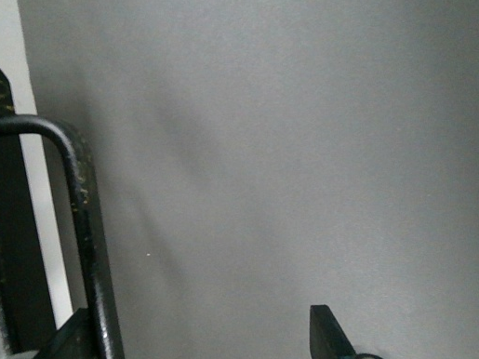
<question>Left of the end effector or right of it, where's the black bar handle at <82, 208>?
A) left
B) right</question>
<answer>A)</answer>
